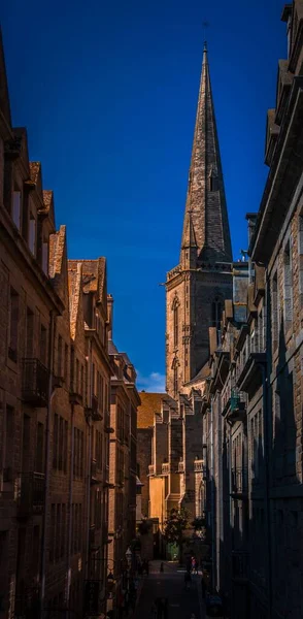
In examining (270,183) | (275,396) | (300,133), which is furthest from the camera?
(275,396)

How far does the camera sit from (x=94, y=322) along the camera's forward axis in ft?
112

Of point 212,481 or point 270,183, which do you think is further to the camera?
point 212,481

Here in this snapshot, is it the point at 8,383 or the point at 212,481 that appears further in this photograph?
the point at 212,481

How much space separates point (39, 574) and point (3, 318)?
7.08 metres

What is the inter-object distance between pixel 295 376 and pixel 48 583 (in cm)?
985

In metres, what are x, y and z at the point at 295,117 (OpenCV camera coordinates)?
(2.19, -2.93, 13.51)

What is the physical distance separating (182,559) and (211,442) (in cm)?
2979

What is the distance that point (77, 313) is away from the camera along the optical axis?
2878 cm

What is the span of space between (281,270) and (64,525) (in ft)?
37.9

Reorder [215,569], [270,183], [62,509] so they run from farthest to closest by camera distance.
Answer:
[215,569], [62,509], [270,183]

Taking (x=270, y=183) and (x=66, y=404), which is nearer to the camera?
(x=270, y=183)

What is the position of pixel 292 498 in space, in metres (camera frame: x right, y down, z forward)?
(2.68, 3.60, 16.84)

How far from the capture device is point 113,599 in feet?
134

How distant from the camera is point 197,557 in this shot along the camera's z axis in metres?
73.9

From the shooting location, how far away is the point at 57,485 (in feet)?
79.8

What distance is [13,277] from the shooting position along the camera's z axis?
18172 millimetres

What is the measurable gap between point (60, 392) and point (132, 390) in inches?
1389

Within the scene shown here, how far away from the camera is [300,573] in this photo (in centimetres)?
1611

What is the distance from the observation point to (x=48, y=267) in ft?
79.9

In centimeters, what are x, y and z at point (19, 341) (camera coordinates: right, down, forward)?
(-282, 69, 1884)

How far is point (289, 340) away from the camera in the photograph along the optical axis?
17281mm

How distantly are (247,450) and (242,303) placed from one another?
26.1 ft
